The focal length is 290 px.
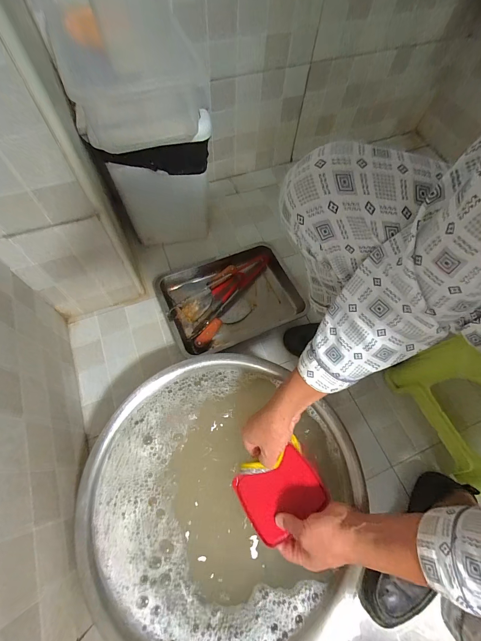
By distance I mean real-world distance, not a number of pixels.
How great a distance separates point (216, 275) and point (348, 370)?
523 mm

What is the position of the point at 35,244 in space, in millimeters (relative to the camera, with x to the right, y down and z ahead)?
(-375, -139, 526)

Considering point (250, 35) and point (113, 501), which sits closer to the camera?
point (113, 501)

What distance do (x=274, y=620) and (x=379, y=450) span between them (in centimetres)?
38.0

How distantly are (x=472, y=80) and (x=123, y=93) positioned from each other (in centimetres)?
119.4

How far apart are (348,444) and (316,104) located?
954 millimetres

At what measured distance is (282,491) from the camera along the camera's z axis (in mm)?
469

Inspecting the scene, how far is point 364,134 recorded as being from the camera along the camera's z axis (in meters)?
1.11

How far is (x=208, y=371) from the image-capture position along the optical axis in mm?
573

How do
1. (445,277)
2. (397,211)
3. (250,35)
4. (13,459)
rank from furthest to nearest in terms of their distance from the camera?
1. (250,35)
2. (13,459)
3. (397,211)
4. (445,277)

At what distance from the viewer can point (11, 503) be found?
359 millimetres

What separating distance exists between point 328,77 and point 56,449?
1.14 meters

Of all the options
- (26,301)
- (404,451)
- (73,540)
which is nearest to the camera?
(73,540)

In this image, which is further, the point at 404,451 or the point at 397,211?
the point at 404,451

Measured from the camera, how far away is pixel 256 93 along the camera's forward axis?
0.84 metres

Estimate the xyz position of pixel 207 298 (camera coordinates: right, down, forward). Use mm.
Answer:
(-89, -59, 778)

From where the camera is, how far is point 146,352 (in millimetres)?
724

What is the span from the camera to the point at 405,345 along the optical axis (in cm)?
34.5

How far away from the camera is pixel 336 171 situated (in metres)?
0.31

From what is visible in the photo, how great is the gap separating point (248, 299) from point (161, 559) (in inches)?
22.52

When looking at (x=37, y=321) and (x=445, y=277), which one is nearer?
(x=445, y=277)

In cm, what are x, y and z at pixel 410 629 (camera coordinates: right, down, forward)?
(30.2, 54.8, 51.1)

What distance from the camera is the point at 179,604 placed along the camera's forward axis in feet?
1.36
